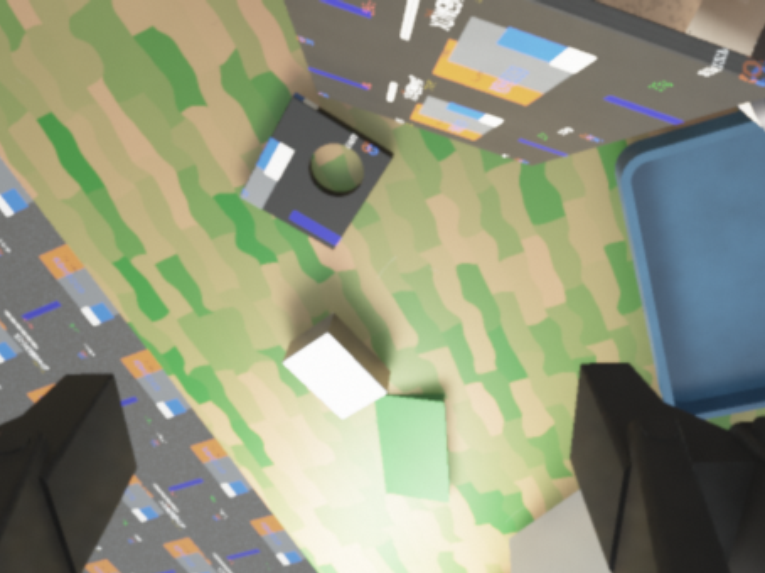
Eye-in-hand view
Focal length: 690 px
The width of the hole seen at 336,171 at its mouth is 3.3 cm.
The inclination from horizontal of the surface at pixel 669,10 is 0°.
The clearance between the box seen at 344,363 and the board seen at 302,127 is 5.2 cm.
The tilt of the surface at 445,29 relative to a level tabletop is 64°.
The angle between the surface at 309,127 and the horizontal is 0°.
